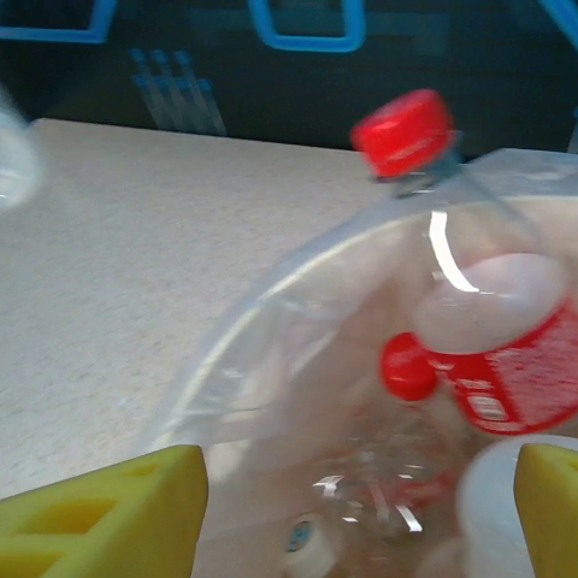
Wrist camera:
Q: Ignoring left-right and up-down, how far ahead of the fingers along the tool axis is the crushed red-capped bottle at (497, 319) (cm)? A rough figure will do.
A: 8 centimetres ahead.
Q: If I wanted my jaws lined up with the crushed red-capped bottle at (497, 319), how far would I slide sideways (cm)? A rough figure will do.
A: 5 centimetres right.
